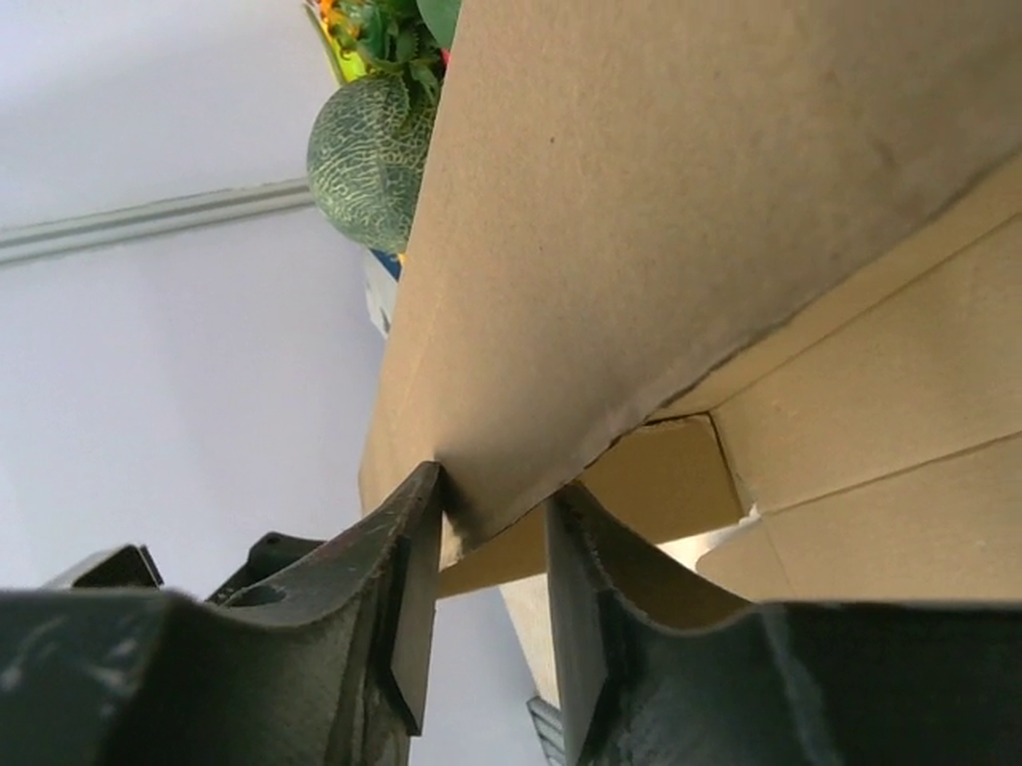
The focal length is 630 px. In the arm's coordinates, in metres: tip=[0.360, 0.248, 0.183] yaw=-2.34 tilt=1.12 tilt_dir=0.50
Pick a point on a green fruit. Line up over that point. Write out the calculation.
Green fruit: pixel (374, 128)
Spot straight below the gripper: (929, 325)
Gap right in the picture ≈ -0.300 m
Gap up in the picture ≈ 0.014 m
Picture right, in the arm's axes = (cos(yaw), sin(yaw)) = (cos(-2.34), sin(-2.34)) = (-0.696, -0.718)
Picture up, in the arm's axes = (-sin(yaw), cos(yaw)) = (0.718, -0.696)
Move = gap right * picture right + gap up * picture up = -0.300 * (-0.696, -0.718) + 0.014 * (0.718, -0.696) = (0.219, 0.206) m
New position = tip + move = (0.360, 0.248) + (0.219, 0.206) = (0.579, 0.454) m
Length of the move = sqrt(0.219^2 + 0.206^2) = 0.301 m
Already lined up (within 0.02 m)? 0.301 >= 0.02, so no
